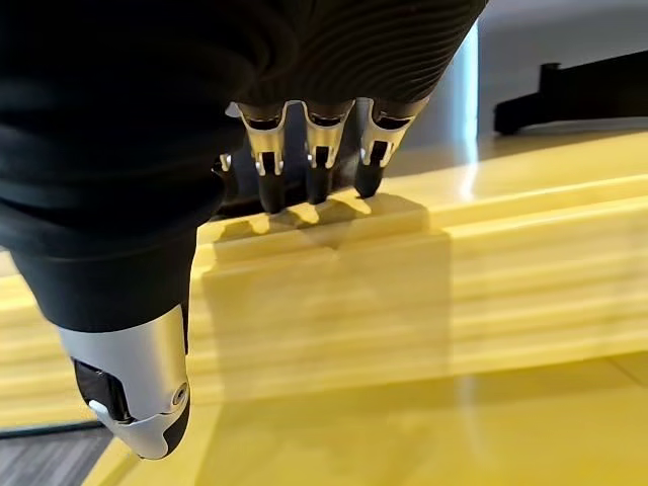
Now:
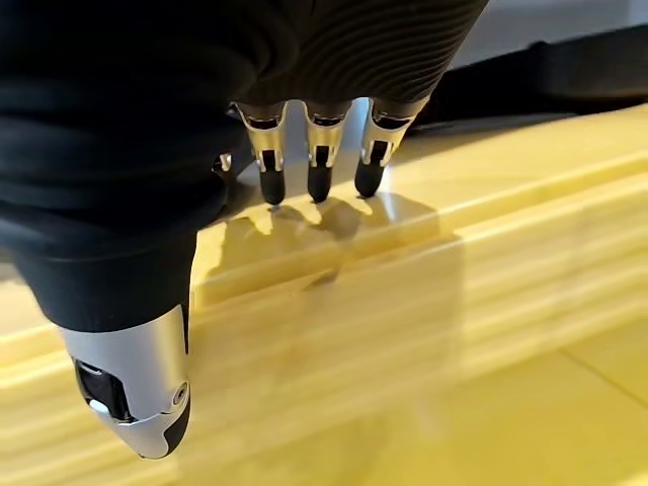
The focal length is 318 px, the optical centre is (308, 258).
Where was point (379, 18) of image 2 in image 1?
on the gripper
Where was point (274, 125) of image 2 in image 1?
on the gripper
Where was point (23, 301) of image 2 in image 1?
hidden
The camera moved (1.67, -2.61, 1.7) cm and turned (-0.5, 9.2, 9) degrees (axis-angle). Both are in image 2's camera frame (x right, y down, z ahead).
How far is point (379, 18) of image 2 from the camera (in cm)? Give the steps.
In image 1: it moves with the camera, so can't triangulate
Depth ≈ 6.4 cm
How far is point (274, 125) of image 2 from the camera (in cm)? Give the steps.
In image 1: it moves with the camera, so can't triangulate
Depth ≈ 12.7 cm
